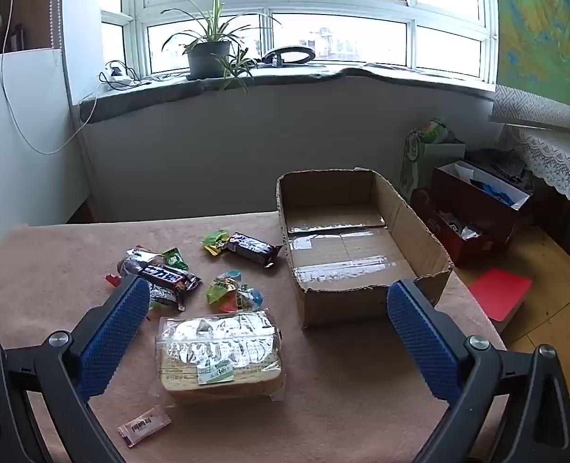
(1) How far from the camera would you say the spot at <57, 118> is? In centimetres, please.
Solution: 60.9 cm
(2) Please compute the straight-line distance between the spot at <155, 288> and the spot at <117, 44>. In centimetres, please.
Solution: 141.2 cm
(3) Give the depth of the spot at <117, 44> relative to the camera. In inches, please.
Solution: 41.0 in
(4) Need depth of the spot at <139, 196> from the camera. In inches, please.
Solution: 34.5 in
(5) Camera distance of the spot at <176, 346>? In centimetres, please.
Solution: 23.4 cm
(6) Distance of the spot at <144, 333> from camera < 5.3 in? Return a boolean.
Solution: false
